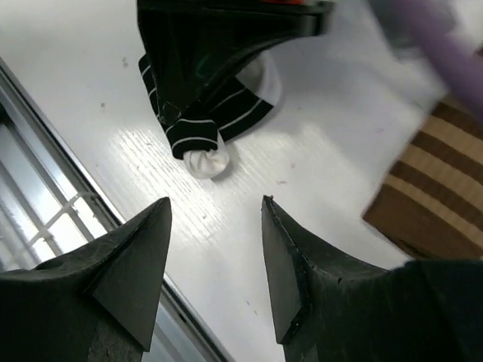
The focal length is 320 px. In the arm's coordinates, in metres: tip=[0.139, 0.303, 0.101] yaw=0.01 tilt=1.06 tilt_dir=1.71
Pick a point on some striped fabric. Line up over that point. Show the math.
Striped fabric: pixel (427, 207)
Spot straight below the gripper: (248, 213)
Offset right in the image ≈ 0.116 m
Offset up in the image ≈ 0.002 m
Image right, in the arm's axes = (cos(yaw), sin(yaw)) = (cos(0.01), sin(0.01)) = (1.000, 0.010)
Image up, in the arm's axes = (-sin(yaw), cos(yaw)) = (-0.010, 1.000)
Move = offset right * image right + offset up * image up = 0.116 * (1.000, 0.010) + 0.002 * (-0.010, 1.000) = (0.116, 0.003) m
Target = tip + move = (0.139, 0.303) + (0.116, 0.003) = (0.255, 0.306) m
Distance to move = sqrt(0.116^2 + 0.003^2) = 0.116 m
Already lined up (within 0.02 m)? 0.116 >= 0.02, so no
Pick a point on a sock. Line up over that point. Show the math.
Sock: pixel (249, 95)
Spot straight below the gripper: (248, 213)
Offset right in the image ≈ 0.005 m
Offset up in the image ≈ 0.084 m
Image right, in the arm's axes = (cos(yaw), sin(yaw)) = (cos(0.01), sin(0.01)) = (1.000, 0.010)
Image up, in the arm's axes = (-sin(yaw), cos(yaw)) = (-0.010, 1.000)
Move = offset right * image right + offset up * image up = 0.005 * (1.000, 0.010) + 0.084 * (-0.010, 1.000) = (0.004, 0.084) m
Target = tip + move = (0.139, 0.303) + (0.004, 0.084) = (0.143, 0.387) m
Distance to move = sqrt(0.004^2 + 0.084^2) = 0.084 m
Already lined up (within 0.02 m)? 0.084 >= 0.02, so no
